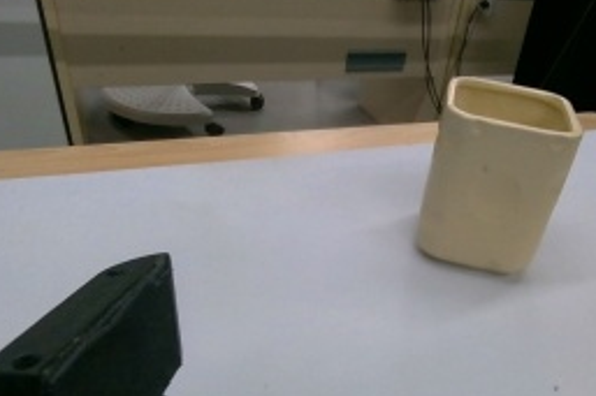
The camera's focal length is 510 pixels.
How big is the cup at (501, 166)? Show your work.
Real size ≈ 12.9 cm
Edge pixels: (479, 266), (520, 86)
Size in the image = √((520 − 479)² + (266 − 86)²) = 185 px
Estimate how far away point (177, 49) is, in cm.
134.3
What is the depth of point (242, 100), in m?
2.120
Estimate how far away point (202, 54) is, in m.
1.378
